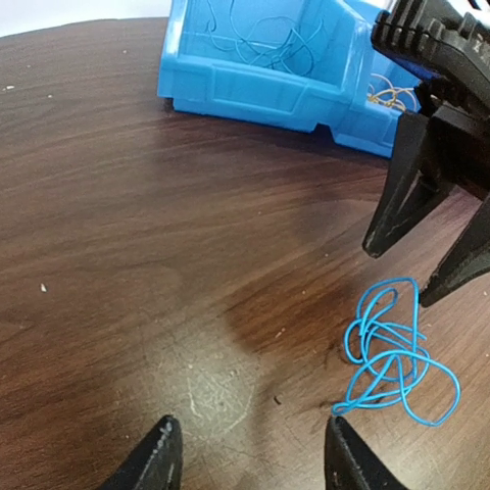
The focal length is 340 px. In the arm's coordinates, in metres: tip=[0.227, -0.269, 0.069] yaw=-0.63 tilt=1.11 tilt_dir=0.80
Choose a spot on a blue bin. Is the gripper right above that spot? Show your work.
Blue bin: at (285, 63)
Where the gripper would land: (218, 450)
Offset right in the picture ≈ 0.053 m
Offset up in the picture ≈ 0.409 m
Picture right, in the arm's axes = (cos(yaw), sin(yaw)) = (cos(-0.63), sin(-0.63)) = (0.808, -0.589)
Picture up, in the arm's axes = (-sin(yaw), cos(yaw)) = (0.589, 0.808)
Move = offset right × picture right + offset up × picture up = 0.053 × (0.808, -0.589) + 0.409 × (0.589, 0.808) = (0.284, 0.299) m
Goal = tip + move = (0.227, -0.269) + (0.284, 0.299) = (0.511, 0.030) m
Length of the move = √(0.284² + 0.299²) = 0.412 m
Lined up (within 0.02 m)? 0.412 ≥ 0.02, so no
